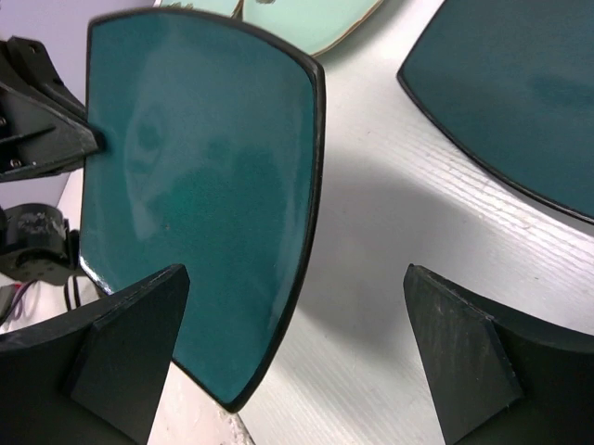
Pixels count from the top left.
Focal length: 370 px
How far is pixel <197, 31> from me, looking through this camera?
16.2cm.
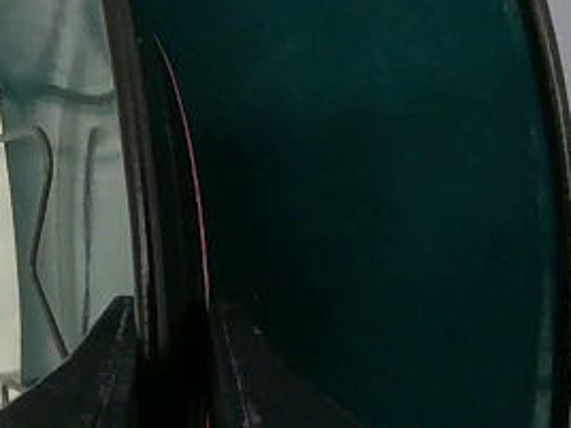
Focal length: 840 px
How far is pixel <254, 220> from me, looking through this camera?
16.9cm.
